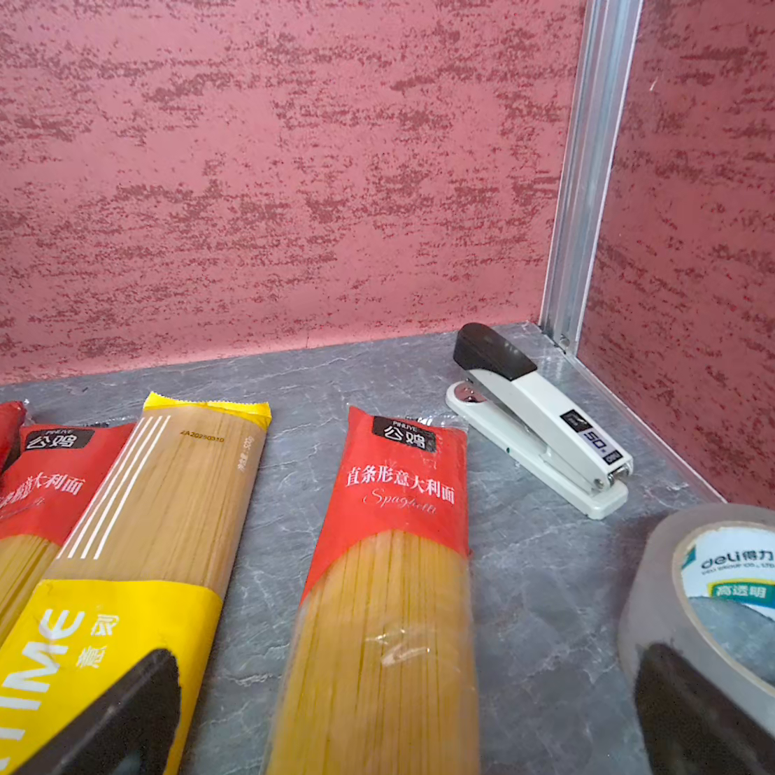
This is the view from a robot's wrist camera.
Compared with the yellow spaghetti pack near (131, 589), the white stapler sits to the right in the photo.
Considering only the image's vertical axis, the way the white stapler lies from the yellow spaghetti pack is up.
